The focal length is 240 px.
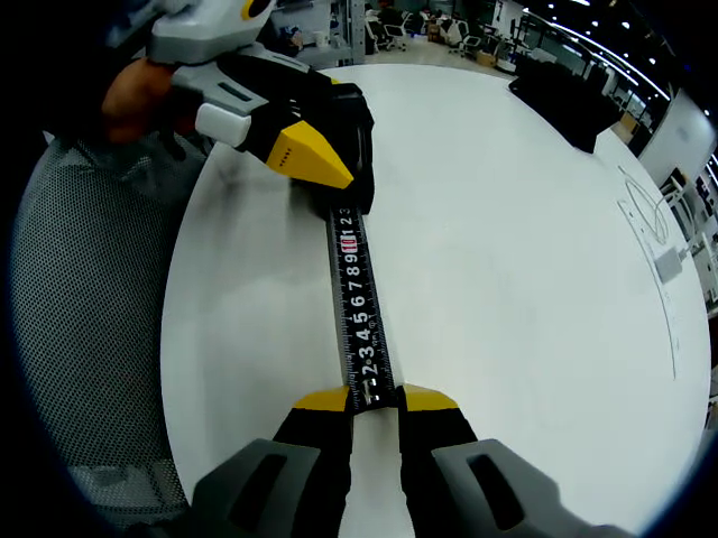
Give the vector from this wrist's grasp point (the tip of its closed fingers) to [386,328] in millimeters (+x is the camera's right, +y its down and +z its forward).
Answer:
(7, -30, 13)

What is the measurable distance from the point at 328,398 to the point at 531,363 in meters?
0.130

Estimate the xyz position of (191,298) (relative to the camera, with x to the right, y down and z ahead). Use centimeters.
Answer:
(-13.8, 1.8, 14.8)

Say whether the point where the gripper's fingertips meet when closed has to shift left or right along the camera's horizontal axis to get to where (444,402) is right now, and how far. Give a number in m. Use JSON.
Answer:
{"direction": "right", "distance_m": 0.027}

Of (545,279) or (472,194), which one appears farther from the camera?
(472,194)

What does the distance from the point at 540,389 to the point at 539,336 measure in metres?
0.037

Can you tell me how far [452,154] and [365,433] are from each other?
0.248m

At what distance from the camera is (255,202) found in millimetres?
185

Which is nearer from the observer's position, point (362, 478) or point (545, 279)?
point (362, 478)

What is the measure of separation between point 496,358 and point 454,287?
0.054 m

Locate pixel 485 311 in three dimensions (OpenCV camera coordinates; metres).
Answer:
(0.076, 0.023, 0.141)

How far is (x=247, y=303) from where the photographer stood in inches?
5.76

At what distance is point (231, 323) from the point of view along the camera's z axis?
14.0cm

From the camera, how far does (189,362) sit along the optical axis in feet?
0.416

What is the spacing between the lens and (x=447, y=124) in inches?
9.29

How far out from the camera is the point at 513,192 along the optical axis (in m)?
0.187

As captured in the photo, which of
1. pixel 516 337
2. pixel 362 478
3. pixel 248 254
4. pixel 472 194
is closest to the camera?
pixel 362 478

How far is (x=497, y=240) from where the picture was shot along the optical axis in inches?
6.43

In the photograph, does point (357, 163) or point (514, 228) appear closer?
point (357, 163)

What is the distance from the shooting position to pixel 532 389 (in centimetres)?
11.6

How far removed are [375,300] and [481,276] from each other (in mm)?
78

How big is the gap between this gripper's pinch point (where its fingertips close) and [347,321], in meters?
0.040

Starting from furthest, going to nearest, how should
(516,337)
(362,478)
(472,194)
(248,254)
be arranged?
(472,194), (248,254), (516,337), (362,478)

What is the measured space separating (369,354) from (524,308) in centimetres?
11.2

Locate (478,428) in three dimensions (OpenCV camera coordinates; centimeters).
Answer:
(6.6, 9.2, 10.9)

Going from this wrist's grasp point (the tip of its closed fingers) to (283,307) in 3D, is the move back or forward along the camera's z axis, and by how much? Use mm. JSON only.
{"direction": "forward", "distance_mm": 19}

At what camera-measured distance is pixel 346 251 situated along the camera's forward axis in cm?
14.4
